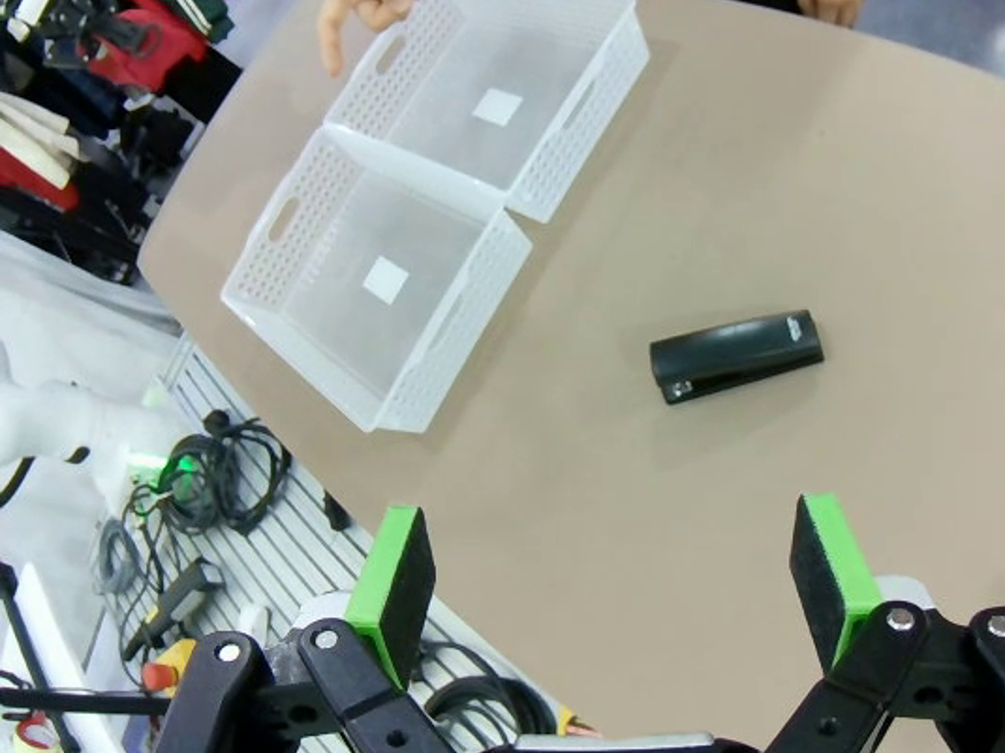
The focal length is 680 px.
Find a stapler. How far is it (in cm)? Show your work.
Location: (735, 355)
Opposite edges: (653, 376), (816, 330)
Apparent span = sqrt((816 - 653)**2 + (376 - 330)**2) = 169 px
Actual span ~ 11.4 cm
Distance from the camera = focal length * actual span / apparent span = 680 * 11.4 / 169 = 45.9 cm
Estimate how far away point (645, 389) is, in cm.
51.1
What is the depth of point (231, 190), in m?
0.83
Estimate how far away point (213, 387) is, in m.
0.93
